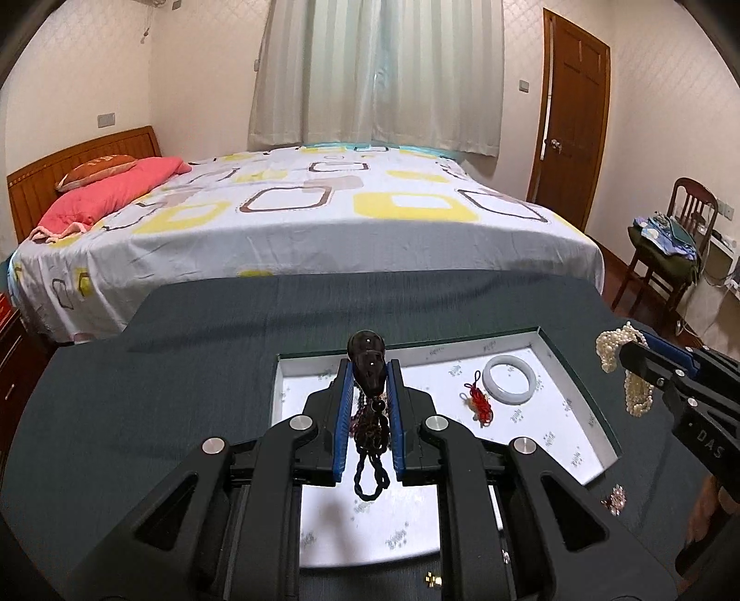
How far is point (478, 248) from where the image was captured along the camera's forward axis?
533 mm

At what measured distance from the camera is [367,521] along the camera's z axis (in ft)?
0.585

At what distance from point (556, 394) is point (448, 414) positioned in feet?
0.483

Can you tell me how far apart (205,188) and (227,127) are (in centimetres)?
111.4

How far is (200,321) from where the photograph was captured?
0.384 meters

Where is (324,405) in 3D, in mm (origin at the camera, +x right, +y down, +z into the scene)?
(-15, 36, 90)

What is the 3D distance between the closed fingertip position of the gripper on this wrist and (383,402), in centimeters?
2.0

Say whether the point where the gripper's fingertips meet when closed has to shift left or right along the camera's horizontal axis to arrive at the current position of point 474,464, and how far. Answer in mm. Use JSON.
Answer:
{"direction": "right", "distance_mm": 27}

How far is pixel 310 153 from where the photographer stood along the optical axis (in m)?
1.381

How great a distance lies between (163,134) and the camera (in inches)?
55.91

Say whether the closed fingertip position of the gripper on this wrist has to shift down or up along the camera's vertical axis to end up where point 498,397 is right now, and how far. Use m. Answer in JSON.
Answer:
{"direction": "down", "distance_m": 0.074}

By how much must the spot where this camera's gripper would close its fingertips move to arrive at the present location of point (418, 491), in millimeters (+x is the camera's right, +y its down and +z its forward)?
(42, 131, 71)

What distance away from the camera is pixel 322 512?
0.600 feet

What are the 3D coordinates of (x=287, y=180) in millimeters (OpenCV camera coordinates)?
(-268, -385, 845)

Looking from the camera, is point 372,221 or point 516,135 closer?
point 372,221

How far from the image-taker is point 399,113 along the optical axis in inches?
59.12

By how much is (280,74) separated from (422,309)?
1.774 m

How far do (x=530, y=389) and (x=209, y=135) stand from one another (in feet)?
7.180

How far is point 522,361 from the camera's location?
0.313 m

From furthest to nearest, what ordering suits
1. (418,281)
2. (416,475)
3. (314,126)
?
(314,126), (418,281), (416,475)

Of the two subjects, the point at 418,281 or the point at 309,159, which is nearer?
the point at 418,281

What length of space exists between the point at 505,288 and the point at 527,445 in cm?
48.3

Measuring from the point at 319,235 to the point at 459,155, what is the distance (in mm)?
1663

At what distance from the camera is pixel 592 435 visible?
0.713ft

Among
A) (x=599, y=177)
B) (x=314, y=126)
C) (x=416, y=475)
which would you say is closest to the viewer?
(x=416, y=475)

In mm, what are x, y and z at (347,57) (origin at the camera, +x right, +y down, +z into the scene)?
(-141, -1468, 1268)

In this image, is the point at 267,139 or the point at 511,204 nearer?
the point at 511,204
